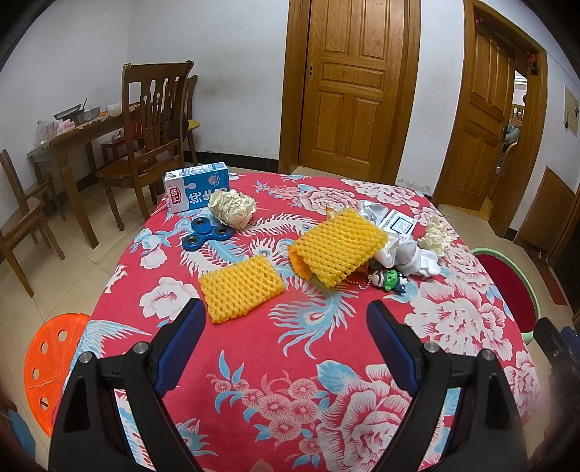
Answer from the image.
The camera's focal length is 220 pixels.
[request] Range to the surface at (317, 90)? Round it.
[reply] about 160 cm
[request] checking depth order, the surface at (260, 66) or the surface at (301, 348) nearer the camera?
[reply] the surface at (301, 348)
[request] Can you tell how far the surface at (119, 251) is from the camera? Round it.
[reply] about 105 cm
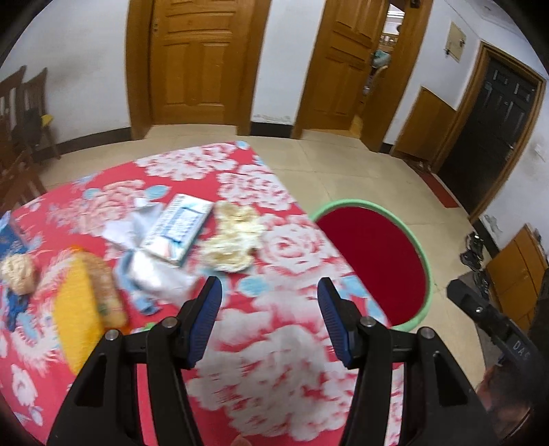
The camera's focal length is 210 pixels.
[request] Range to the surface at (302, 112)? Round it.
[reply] about 152 cm
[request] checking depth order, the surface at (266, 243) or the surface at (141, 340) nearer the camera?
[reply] the surface at (141, 340)
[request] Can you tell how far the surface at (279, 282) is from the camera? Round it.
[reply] about 21 cm
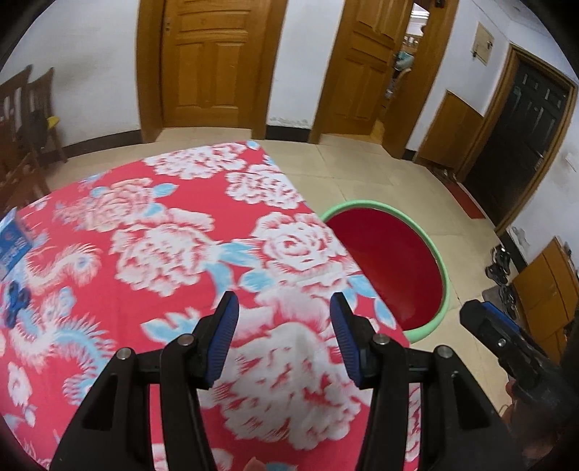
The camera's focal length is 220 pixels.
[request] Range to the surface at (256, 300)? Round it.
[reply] about 20 cm
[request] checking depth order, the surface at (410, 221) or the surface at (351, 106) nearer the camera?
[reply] the surface at (410, 221)
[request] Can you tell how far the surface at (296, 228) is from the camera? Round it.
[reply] about 27 cm
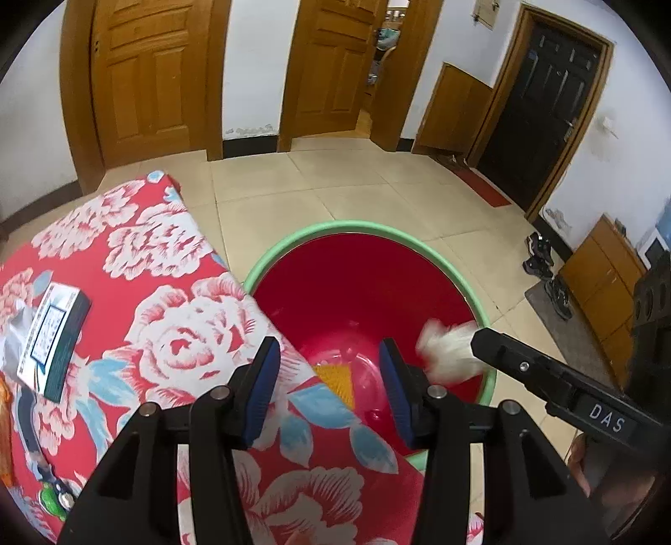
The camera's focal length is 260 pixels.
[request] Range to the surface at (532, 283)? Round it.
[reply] about 118 cm
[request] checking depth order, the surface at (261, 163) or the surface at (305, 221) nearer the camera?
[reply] the surface at (305, 221)
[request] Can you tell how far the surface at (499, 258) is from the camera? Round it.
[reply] about 125 cm
